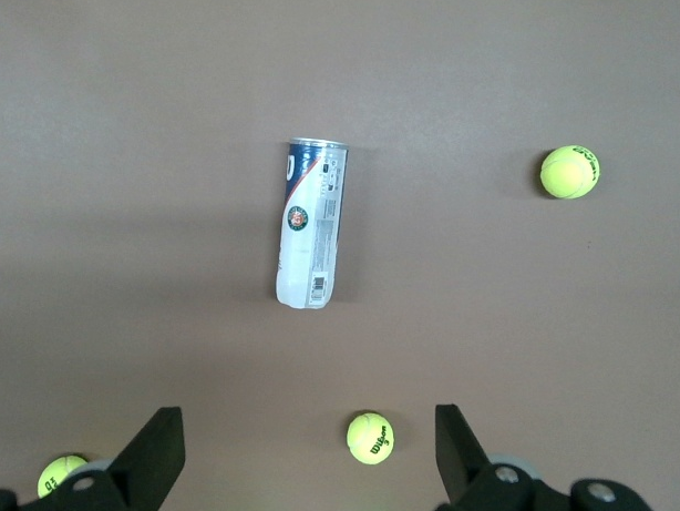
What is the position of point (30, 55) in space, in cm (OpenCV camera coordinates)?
(-40.1, -25.8, 54.9)

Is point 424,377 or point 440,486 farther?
point 440,486

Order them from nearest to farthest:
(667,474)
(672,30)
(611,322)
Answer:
1. (672,30)
2. (611,322)
3. (667,474)

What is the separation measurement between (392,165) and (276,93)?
0.18m

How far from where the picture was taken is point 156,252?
23.75 inches

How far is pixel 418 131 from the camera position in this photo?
56.6 centimetres

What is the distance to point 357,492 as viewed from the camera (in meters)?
0.69

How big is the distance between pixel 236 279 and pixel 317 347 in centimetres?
15.4

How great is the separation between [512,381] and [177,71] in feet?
2.10

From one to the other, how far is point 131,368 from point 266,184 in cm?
34.8

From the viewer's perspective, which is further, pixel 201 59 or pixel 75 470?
pixel 75 470

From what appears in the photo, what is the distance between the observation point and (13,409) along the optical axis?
65.6cm

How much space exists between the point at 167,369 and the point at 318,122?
1.390 feet

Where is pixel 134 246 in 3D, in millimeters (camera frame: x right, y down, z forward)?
(-290, -12, 602)

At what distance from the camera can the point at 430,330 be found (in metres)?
0.62

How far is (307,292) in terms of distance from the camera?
1.788 ft

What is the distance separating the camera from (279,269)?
554mm

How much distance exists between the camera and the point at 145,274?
61.0 cm

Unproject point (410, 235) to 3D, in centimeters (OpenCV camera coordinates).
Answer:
(9.7, -2.8, 59.6)

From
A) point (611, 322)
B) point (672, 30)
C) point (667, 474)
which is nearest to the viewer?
point (672, 30)

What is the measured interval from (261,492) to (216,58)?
65.3cm

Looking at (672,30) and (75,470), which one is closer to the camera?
(672,30)

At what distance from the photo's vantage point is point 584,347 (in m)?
0.63
